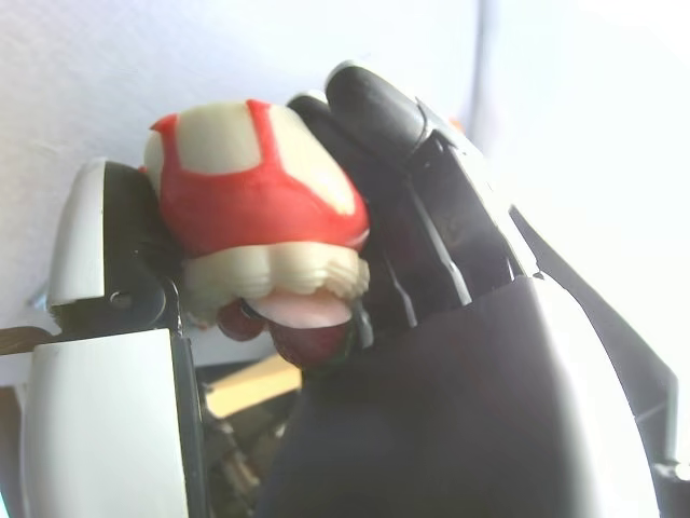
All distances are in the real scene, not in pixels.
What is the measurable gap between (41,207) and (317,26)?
0.224m

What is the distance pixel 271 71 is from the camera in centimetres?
25.3

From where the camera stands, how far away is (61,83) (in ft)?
0.600

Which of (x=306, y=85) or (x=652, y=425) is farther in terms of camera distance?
(x=652, y=425)

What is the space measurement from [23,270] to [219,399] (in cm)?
17.7

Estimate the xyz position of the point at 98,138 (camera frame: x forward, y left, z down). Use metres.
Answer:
(0.218, 0.169, -0.085)

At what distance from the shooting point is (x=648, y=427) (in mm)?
489

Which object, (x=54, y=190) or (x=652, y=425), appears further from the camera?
(x=652, y=425)

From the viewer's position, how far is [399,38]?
0.300 metres

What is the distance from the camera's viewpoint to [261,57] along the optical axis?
24.0 cm

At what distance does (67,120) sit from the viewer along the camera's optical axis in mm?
199

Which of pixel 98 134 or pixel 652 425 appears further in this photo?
pixel 652 425

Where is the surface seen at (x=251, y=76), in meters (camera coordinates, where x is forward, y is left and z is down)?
(0.247, 0.082, -0.139)

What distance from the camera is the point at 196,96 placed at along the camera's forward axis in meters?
0.236

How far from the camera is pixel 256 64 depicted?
24.2 cm

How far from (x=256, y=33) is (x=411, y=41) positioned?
0.147m

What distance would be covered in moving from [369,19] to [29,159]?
9.64 inches

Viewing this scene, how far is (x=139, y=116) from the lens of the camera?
223 millimetres

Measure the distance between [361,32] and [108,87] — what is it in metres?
0.180

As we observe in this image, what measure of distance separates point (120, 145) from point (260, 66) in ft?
0.351

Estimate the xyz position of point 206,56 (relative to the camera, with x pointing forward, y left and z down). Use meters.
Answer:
(0.218, 0.101, -0.136)
